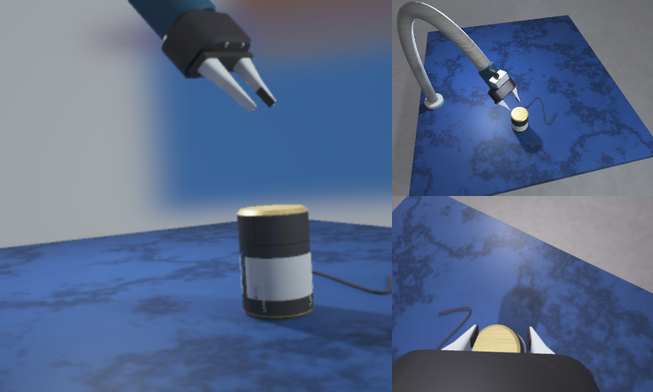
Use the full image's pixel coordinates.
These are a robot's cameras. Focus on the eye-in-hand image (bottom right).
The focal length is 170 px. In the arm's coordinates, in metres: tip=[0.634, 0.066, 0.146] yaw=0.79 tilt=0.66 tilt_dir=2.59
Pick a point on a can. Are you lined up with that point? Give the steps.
Can: pixel (499, 340)
Spot straight below the gripper: (527, 344)
Error right in the picture ~ -0.030 m
Error up in the picture ~ -0.003 m
Picture right, in the arm's axes = (cos(yaw), sin(yaw)) = (cos(0.79), sin(0.79)) = (0.704, 0.710)
Picture up, in the arm's axes = (-sin(yaw), cos(yaw)) = (-0.710, 0.704)
Move = error right * picture right + error up * picture up = -0.030 * (0.704, 0.710) + (-0.003) * (-0.710, 0.704) = (-0.019, -0.023) m
New position = tip + move = (0.634, 0.066) + (-0.019, -0.023) = (0.615, 0.043) m
Length of the move = sqrt((-0.019)**2 + (-0.023)**2) = 0.030 m
Lined up (within 0.02 m)? 0.030 >= 0.02, so no
